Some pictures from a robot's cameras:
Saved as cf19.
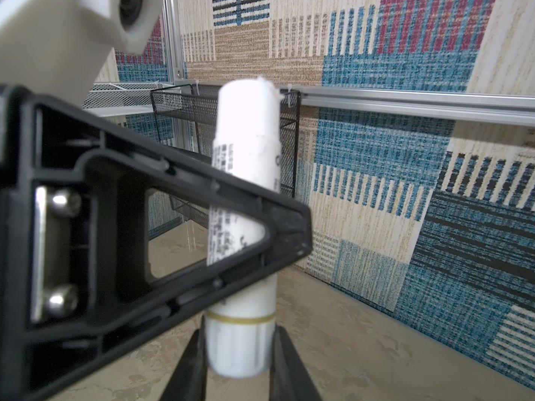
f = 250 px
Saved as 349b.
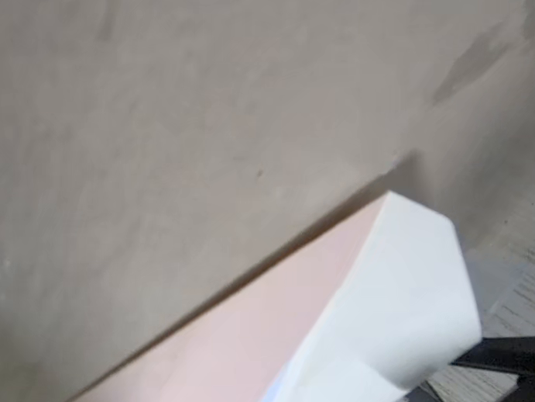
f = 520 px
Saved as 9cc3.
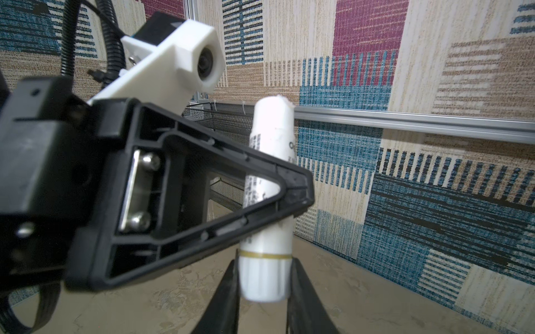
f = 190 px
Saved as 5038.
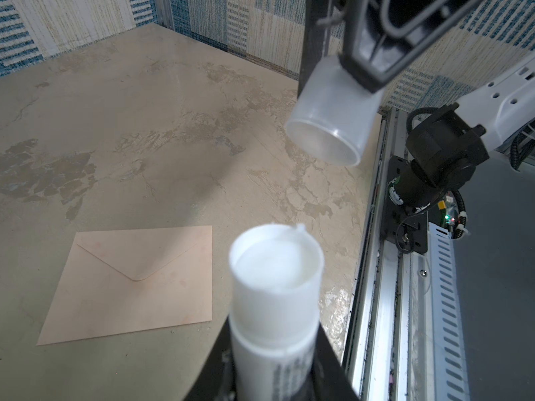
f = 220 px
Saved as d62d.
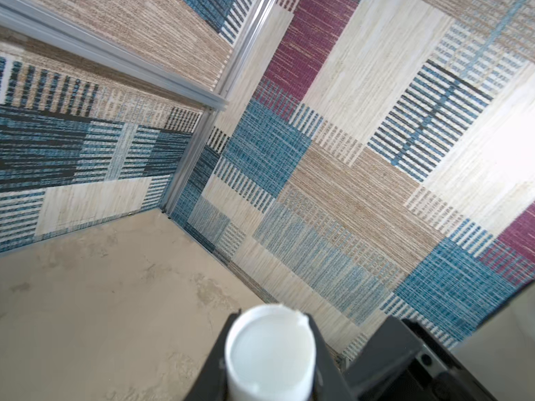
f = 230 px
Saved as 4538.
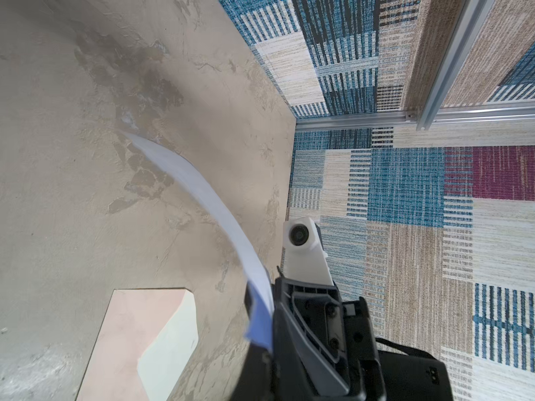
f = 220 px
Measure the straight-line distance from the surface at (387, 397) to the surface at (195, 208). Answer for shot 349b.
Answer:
roughly 7.1 inches
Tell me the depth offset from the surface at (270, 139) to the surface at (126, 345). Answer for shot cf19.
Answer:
roughly -1.1 inches
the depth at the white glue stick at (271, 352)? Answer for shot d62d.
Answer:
roughly 2.4 inches
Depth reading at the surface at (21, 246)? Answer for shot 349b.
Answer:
roughly 2.1 inches
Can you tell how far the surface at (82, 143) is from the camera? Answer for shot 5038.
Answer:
roughly 14.5 inches
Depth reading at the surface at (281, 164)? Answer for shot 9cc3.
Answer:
roughly 3.3 inches
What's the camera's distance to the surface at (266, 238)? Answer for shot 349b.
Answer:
roughly 4.1 inches
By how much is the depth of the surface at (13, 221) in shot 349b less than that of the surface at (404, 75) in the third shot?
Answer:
13.0 inches
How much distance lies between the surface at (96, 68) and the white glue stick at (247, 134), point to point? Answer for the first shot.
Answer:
roughly 3.0 inches
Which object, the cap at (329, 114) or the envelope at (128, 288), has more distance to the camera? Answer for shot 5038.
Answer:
the envelope
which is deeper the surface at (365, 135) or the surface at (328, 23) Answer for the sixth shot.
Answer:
the surface at (365, 135)
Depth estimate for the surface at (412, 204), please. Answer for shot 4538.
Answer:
roughly 25.1 inches
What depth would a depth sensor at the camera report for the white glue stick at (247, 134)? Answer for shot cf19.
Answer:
roughly 3.3 inches
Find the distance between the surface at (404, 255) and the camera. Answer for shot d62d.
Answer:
roughly 23.8 inches
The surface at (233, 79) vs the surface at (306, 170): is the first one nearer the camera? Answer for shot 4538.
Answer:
yep
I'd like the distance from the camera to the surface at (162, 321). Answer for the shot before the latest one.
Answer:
roughly 18.9 inches
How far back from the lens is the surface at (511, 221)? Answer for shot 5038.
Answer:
roughly 16.1 inches
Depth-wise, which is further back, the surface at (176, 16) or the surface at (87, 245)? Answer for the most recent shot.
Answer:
the surface at (176, 16)
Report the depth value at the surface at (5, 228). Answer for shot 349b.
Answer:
roughly 2.0 inches
